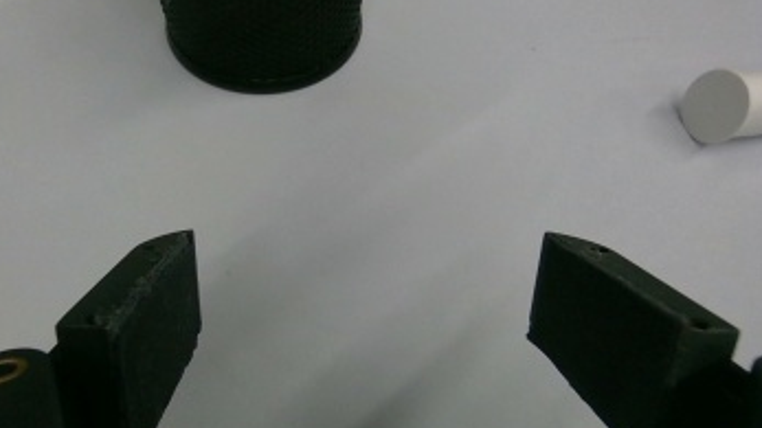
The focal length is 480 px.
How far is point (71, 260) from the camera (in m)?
0.159
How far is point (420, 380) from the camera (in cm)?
14.4
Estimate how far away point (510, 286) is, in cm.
15.9
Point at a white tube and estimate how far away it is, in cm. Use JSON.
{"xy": [736, 102], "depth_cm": 17.0}
